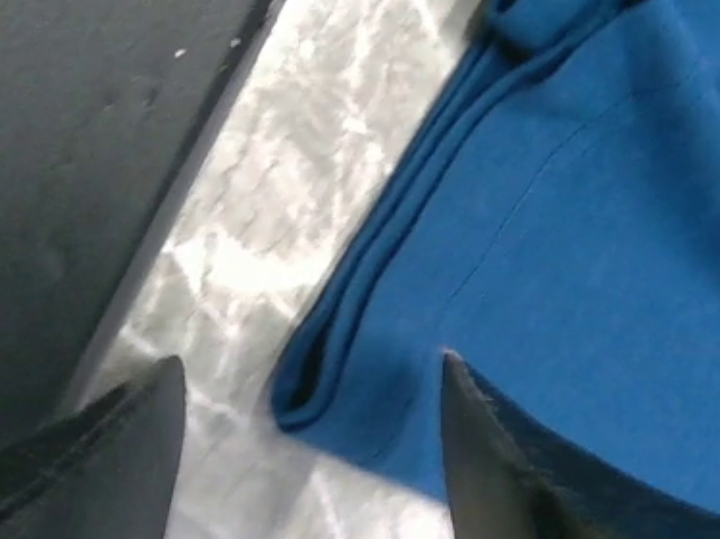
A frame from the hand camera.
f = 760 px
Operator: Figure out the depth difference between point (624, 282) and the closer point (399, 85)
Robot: about 0.038 m
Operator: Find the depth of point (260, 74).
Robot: about 0.143 m
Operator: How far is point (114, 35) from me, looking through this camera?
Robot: about 0.129 m
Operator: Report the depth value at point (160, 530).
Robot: about 0.126 m
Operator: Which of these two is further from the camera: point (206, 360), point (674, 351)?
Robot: point (674, 351)
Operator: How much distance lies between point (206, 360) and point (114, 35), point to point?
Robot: about 0.065 m
